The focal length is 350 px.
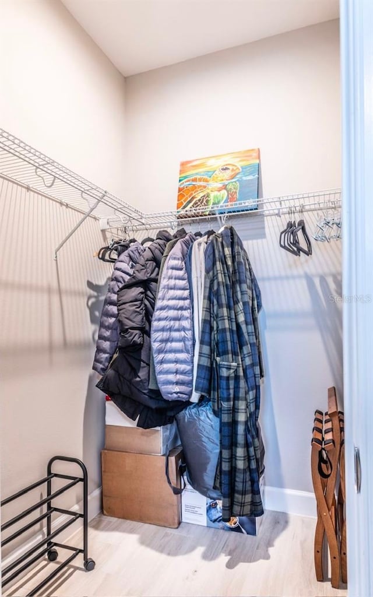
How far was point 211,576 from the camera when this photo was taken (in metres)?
1.49

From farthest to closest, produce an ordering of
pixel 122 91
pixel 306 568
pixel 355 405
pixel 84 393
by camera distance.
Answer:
1. pixel 122 91
2. pixel 84 393
3. pixel 306 568
4. pixel 355 405

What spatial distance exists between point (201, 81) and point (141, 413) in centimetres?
207

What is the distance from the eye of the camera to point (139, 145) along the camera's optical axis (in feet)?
7.89

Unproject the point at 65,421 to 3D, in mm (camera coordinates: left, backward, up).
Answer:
(619, -1780, -628)

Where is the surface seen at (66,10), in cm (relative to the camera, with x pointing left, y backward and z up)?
(65, -188, 156)

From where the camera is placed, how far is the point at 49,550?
1.57m

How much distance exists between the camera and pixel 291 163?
2045 mm

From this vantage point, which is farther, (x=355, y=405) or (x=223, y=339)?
(x=223, y=339)

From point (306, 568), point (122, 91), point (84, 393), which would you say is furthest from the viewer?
point (122, 91)

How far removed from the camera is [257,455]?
5.33 feet

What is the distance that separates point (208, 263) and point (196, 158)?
0.91 m

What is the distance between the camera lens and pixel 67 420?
1.79 meters

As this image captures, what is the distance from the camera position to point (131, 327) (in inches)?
64.1

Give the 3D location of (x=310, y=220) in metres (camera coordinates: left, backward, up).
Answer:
(-0.71, -1.98, 0.45)

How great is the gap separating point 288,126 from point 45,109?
1.35m

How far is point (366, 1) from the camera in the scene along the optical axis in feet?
2.08

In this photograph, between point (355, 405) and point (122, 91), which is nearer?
point (355, 405)

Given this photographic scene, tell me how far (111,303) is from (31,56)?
1220 mm

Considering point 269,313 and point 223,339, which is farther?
point 269,313

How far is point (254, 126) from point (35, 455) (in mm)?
2150

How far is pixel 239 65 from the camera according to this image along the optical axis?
2.18 meters
